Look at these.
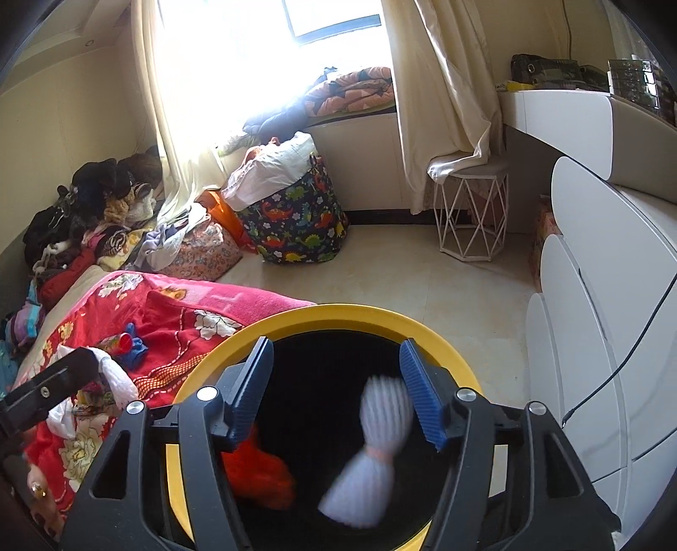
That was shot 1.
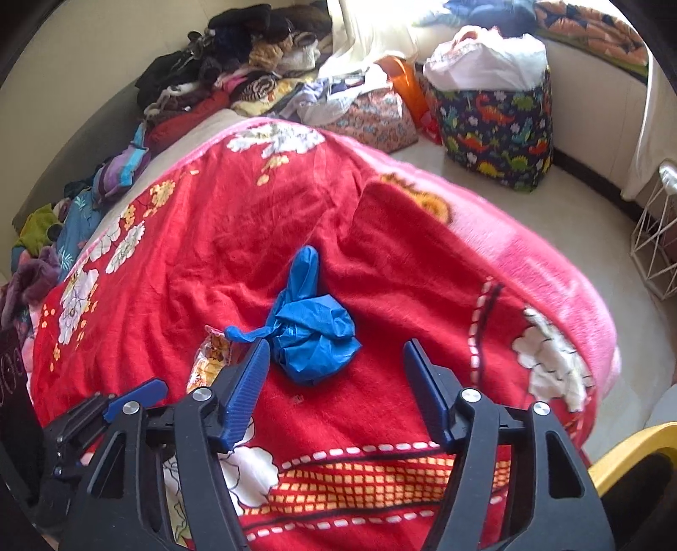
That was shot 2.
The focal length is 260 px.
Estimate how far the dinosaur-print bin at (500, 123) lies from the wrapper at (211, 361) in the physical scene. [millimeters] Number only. 990
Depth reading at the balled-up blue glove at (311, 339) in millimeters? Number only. 144
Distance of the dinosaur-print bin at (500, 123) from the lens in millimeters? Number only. 636
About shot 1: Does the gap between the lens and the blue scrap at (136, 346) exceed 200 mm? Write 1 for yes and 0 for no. 1
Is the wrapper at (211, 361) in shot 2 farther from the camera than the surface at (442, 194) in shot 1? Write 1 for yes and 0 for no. 0
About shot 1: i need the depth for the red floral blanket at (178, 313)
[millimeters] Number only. 339
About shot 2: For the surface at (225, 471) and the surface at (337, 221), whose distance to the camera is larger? surface at (337, 221)
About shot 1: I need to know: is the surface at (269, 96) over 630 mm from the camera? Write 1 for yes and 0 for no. 1
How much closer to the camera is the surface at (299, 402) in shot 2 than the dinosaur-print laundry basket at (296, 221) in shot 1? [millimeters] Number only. 1018
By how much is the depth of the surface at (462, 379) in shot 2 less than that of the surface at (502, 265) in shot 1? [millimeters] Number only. 861
